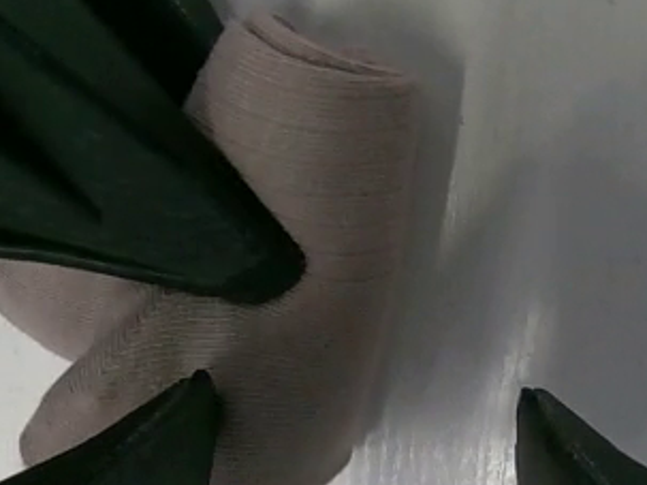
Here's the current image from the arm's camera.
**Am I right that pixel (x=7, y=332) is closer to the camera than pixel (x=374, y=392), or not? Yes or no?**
No.

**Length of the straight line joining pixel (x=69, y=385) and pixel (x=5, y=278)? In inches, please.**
That's roughly 1.9 inches.

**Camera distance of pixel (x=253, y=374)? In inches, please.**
Roughly 6.1 inches.

